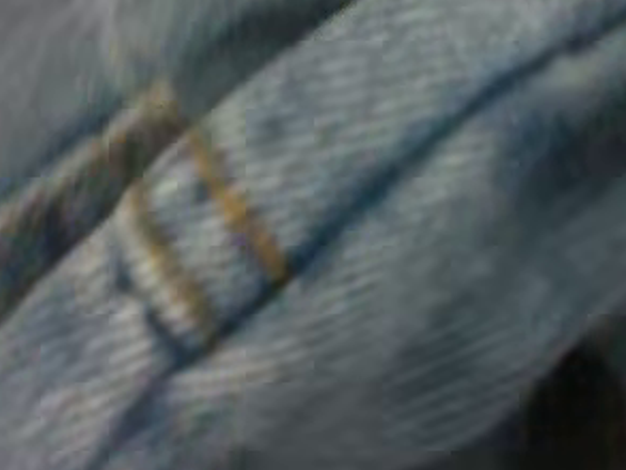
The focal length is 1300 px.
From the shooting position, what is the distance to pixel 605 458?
10.3 centimetres

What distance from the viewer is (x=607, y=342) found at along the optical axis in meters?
0.12

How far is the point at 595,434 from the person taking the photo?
107 mm

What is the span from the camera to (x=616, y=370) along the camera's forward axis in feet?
0.40
